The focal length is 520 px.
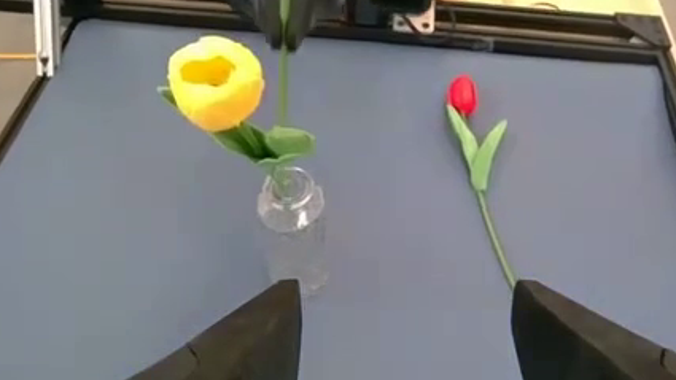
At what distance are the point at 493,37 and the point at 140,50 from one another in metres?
0.46

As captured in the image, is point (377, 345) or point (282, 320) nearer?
point (282, 320)

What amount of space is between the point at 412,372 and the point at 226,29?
0.50 meters

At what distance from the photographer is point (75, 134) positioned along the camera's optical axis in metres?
0.58

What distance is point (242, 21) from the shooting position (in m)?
0.69

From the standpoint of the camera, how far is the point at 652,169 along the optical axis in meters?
0.56

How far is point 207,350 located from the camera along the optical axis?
7.1cm

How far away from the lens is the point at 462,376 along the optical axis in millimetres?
422

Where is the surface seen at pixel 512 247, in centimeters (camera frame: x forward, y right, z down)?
(49.7, 17.3, 5.7)

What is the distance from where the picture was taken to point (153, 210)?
0.52 meters

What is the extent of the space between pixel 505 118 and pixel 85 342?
0.49 metres

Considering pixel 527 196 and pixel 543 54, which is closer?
pixel 527 196

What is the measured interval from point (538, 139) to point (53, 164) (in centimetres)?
53.4

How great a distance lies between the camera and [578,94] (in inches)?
24.77

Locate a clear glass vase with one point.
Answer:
(293, 212)

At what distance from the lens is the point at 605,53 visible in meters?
0.66

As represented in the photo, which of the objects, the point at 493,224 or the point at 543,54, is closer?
the point at 493,224

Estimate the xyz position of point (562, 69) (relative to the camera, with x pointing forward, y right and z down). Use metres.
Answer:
(0.658, 0.290, -0.156)
